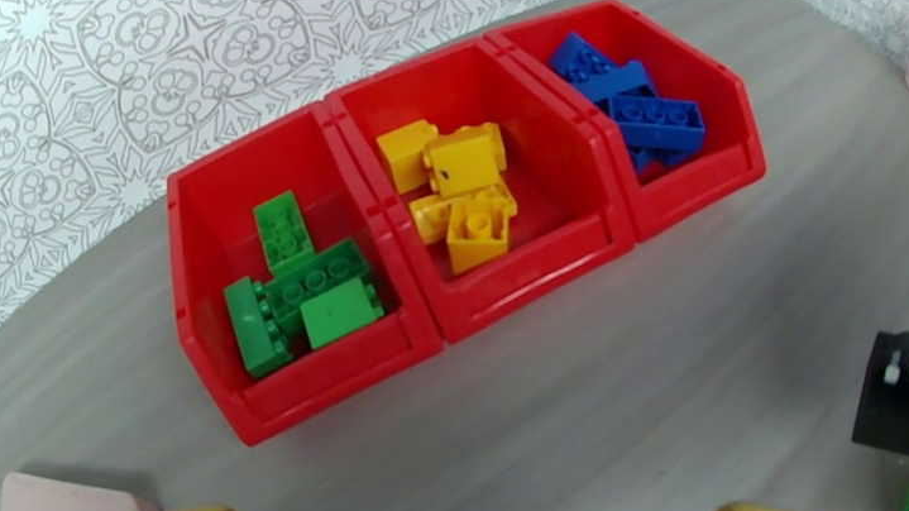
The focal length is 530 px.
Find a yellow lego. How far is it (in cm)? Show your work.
Location: (402, 144)
Opposite edges: (403, 127), (427, 183)
Apparent span = √((427 - 403)² + (183 - 127)²) = 61 px
Real span ≈ 4.4 cm
Distance from the camera = focal length × real span / apparent span = 530 × 4.4 / 61 = 38.2 cm
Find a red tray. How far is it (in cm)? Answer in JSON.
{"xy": [297, 152], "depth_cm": 33.7}
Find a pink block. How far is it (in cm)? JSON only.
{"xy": [44, 510], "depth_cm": 23.2}
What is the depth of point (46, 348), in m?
0.346
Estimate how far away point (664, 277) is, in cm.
30.5
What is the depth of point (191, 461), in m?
0.278
